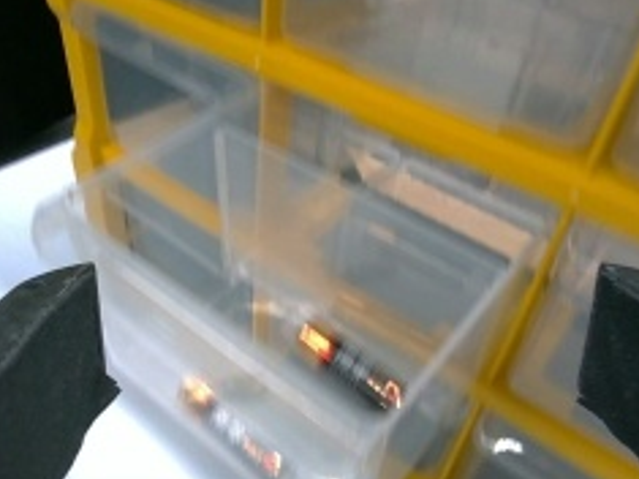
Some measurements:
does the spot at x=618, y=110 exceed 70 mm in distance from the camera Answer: Yep.
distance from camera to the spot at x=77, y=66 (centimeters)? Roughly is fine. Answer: It's roughly 31 cm from the lens.
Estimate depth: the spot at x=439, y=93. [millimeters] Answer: 192 mm, roughly.
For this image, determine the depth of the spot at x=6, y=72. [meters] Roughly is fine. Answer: The spot at x=6, y=72 sits about 0.98 m away.
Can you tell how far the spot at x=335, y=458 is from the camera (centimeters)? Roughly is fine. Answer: 12 cm.
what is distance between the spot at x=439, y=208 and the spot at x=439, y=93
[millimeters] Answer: Around 39 mm.
